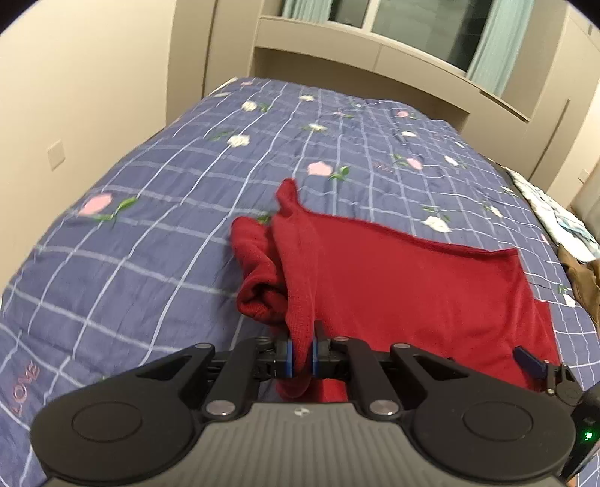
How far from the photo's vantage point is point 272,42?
119.6cm

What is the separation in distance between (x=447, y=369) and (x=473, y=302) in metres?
0.262

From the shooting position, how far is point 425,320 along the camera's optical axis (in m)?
0.252

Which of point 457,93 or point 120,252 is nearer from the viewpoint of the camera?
point 120,252

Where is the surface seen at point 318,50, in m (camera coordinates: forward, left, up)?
(1.215, -0.088, 1.154)

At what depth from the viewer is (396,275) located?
0.292 meters

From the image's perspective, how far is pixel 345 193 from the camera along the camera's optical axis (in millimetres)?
420

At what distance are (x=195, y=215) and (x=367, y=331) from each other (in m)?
0.231

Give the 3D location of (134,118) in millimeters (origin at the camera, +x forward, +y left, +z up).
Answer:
(1195, 934, 782)

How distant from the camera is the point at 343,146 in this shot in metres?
0.571

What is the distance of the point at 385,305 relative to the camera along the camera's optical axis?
259mm

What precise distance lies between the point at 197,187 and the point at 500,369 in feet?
1.433

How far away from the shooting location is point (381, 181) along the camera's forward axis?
0.489 m

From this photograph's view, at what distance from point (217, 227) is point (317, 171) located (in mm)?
220

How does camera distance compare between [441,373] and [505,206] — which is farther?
[505,206]

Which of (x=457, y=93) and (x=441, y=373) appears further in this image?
(x=457, y=93)

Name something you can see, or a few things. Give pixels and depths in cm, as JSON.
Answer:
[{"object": "dark red knit garment", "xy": [405, 284], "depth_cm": 28.5}, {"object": "blue checked bedspread", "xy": [168, 195], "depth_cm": 32.7}]

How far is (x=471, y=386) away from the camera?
0.061 metres
